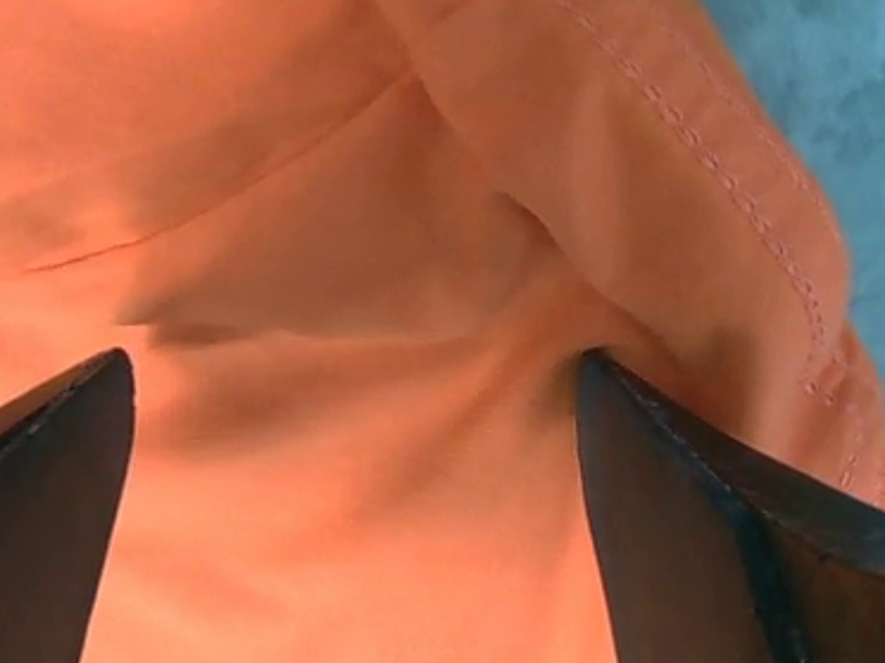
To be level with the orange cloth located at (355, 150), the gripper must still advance 18 millimeters.
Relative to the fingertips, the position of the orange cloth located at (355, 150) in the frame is higher.
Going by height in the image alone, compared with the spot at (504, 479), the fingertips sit higher.
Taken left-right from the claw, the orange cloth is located 1 millimeter right.
